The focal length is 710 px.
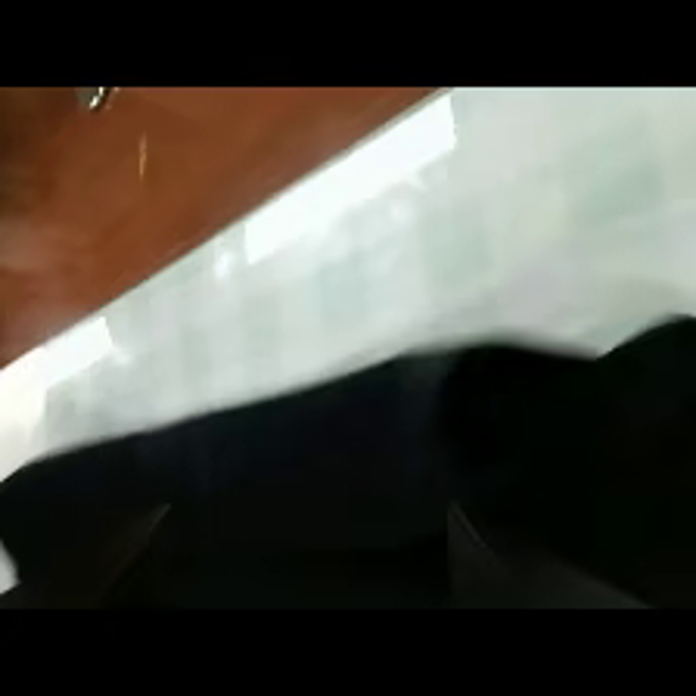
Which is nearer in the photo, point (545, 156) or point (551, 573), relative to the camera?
point (551, 573)

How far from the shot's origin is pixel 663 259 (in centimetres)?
26.5

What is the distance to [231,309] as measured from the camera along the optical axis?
477mm

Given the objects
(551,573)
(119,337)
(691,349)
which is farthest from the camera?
(119,337)

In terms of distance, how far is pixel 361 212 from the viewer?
1.262ft

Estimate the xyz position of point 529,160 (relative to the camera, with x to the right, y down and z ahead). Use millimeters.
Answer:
(98, -98, 308)

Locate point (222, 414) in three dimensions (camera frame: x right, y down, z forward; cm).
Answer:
(-5.3, 1.8, 46.7)

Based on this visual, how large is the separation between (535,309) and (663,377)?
0.196 ft

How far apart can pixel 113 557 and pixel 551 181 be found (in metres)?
0.24

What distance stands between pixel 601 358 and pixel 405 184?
0.446 feet

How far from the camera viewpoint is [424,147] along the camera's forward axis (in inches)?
13.88

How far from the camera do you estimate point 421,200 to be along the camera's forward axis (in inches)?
13.90

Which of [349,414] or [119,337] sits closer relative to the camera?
[349,414]

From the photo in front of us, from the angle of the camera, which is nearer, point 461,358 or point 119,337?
point 461,358

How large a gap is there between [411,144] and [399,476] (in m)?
0.17

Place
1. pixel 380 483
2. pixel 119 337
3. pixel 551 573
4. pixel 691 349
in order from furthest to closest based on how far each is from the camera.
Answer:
1. pixel 119 337
2. pixel 380 483
3. pixel 691 349
4. pixel 551 573

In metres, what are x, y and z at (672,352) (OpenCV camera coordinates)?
(0.138, -0.013, 0.266)

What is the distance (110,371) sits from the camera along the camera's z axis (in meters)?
0.61

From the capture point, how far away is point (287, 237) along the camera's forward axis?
432 millimetres

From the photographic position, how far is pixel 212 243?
493 mm

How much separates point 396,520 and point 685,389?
14.9 centimetres

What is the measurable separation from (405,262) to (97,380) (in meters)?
0.36

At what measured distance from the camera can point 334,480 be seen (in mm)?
391
